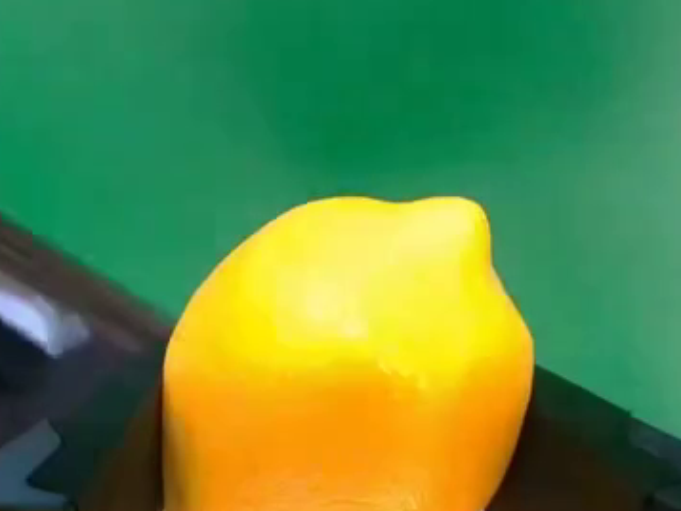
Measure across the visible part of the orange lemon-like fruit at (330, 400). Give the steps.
Physical span ≈ 4.8 cm
Edge pixels: (165, 400), (527, 400)
Span in pixels = 527 - 165 = 362 px
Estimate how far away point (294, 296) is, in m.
0.075
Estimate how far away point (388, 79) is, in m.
0.145
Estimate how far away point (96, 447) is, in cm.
6.8
